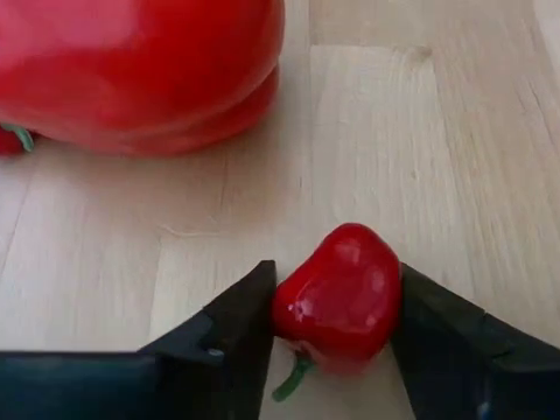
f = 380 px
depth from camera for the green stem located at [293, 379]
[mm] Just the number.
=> 96
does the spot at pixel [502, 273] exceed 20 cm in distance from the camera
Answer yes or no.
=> no
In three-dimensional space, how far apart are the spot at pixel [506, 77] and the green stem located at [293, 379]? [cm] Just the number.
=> 13.0
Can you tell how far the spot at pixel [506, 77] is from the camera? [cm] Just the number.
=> 13.7
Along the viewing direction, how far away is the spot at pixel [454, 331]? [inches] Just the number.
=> 2.6
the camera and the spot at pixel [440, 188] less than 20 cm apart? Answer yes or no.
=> yes
